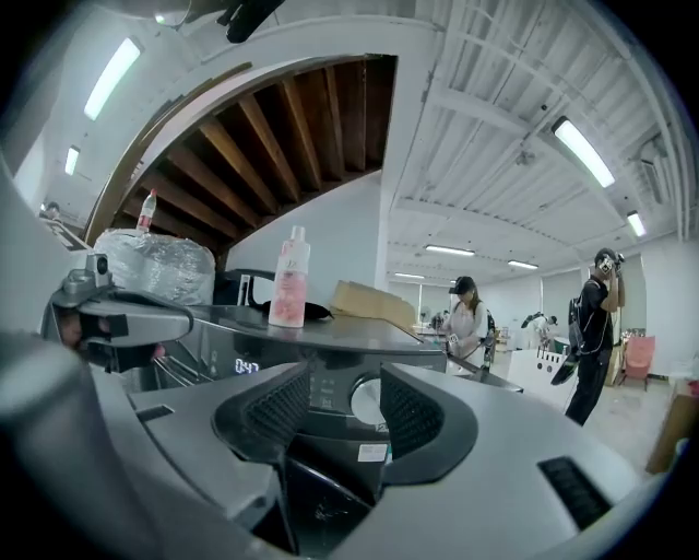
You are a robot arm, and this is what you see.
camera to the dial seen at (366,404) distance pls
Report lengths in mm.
178
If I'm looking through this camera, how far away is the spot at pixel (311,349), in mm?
185
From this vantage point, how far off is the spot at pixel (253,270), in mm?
1157
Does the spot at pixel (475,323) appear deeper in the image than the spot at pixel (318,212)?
no
